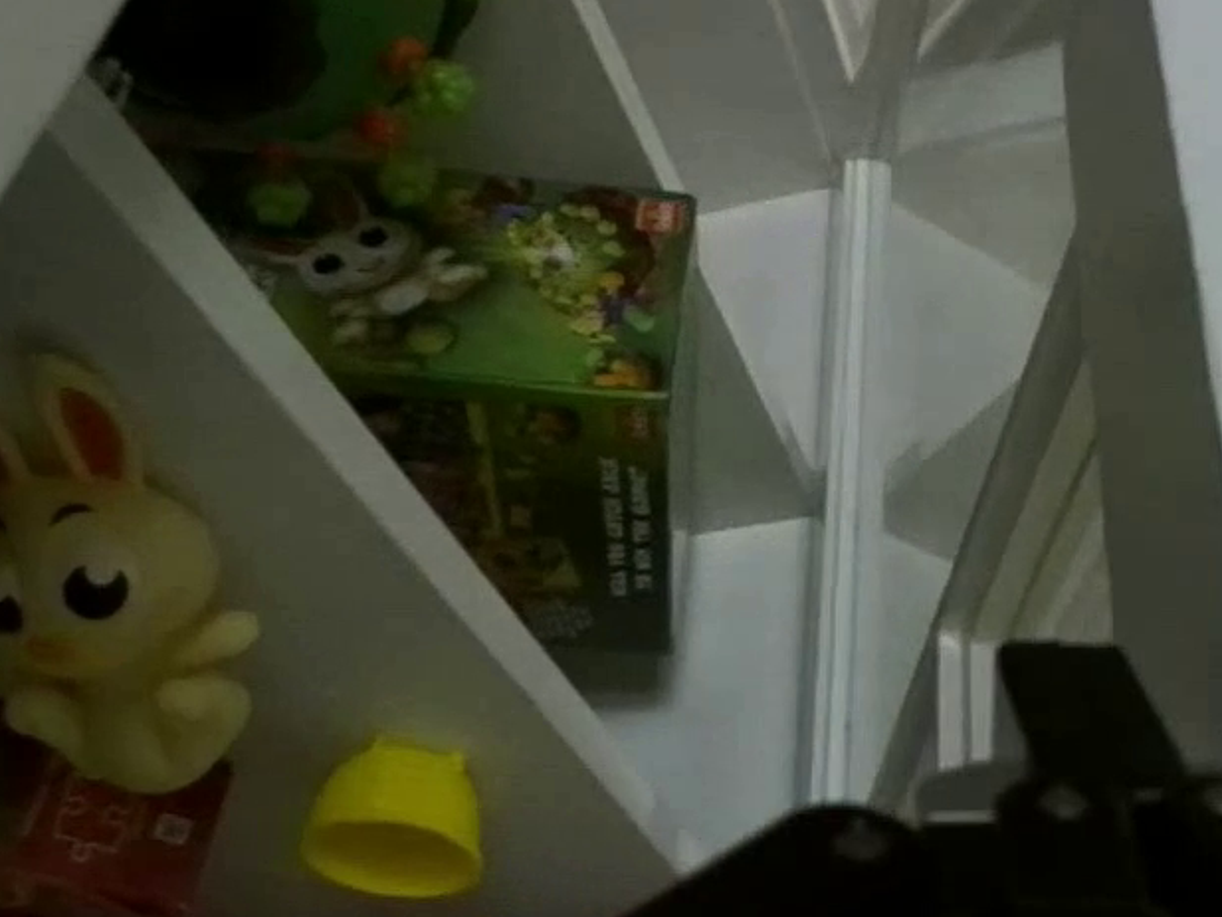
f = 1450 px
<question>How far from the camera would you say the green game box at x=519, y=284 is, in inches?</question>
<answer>That's 23.4 inches.</answer>
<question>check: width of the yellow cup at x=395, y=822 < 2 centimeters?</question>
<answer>no</answer>
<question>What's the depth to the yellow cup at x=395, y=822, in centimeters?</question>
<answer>Approximately 44.6 centimeters.</answer>
